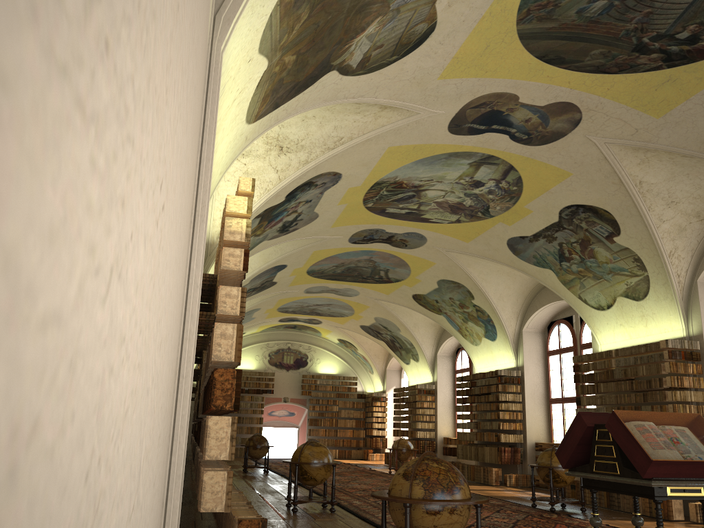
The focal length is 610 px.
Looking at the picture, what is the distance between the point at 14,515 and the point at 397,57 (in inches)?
353

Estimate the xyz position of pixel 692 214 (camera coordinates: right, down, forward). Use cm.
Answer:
(748, -136, 1339)

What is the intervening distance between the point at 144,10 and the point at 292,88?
701 centimetres

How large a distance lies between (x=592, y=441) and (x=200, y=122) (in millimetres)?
6502

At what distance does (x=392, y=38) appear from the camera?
806cm

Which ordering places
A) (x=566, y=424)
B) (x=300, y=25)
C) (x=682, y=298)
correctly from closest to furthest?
(x=300, y=25) → (x=682, y=298) → (x=566, y=424)

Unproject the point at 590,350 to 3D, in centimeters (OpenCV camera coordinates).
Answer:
(751, 235, 1915)

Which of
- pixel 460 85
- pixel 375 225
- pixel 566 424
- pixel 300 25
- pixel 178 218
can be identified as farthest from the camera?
pixel 566 424

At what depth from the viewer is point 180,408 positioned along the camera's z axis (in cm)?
362

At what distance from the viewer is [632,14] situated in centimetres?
866

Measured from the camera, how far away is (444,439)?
27834mm

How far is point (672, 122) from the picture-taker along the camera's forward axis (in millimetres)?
10841

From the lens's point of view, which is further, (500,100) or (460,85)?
(500,100)

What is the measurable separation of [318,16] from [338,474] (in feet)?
63.7

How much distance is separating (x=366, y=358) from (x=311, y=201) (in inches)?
928

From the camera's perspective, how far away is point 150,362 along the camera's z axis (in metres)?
1.49

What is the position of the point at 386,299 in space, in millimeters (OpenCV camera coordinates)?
(1465, 999, 26237)

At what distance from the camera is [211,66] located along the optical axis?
4176mm

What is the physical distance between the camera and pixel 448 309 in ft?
78.2

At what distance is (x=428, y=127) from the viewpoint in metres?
11.7

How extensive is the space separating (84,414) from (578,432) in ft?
26.8

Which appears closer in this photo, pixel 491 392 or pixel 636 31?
pixel 636 31

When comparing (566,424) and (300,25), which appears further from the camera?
(566,424)
